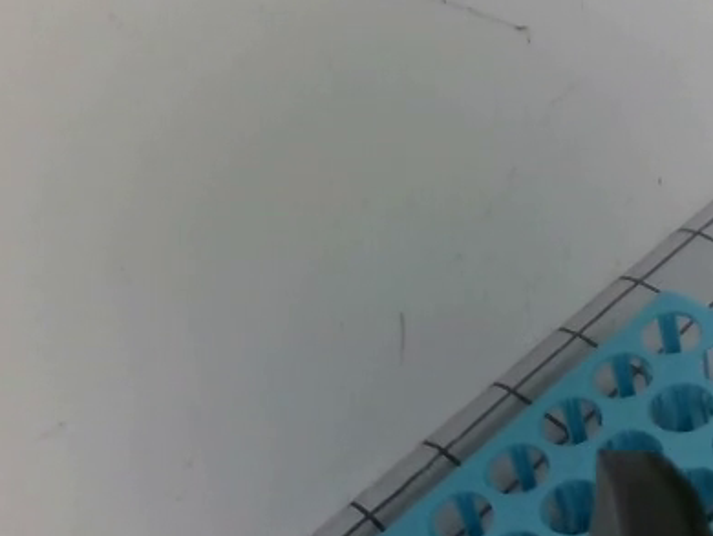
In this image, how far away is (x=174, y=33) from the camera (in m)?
0.391

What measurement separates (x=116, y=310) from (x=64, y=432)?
0.166 ft

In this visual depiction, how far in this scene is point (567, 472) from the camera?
1.448 ft

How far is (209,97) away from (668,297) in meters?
0.235

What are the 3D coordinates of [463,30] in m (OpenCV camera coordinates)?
(0.046, -0.101, 0.471)

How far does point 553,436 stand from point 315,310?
118mm

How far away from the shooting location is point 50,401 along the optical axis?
41.3cm

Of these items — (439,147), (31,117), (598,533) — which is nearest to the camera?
(598,533)

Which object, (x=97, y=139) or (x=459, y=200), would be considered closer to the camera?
(x=97, y=139)

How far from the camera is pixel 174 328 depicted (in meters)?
0.435

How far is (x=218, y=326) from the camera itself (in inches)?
17.62

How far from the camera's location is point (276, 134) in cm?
43.2

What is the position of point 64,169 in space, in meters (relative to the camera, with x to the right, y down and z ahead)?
(-0.100, -0.034, 0.384)

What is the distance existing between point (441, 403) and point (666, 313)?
11.7cm

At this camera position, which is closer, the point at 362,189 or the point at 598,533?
the point at 598,533

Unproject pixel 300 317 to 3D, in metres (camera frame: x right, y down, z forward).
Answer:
(-0.024, 0.021, 0.473)

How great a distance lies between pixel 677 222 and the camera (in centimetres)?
61.3

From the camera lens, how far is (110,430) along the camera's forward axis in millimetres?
434

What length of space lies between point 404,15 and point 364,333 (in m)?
0.142

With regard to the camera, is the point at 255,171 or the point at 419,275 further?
the point at 419,275

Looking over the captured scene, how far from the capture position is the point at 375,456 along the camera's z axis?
1.738 feet

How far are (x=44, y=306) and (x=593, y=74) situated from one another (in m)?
0.281

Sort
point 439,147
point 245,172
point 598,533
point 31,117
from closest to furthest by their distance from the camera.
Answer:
point 598,533 < point 31,117 < point 245,172 < point 439,147
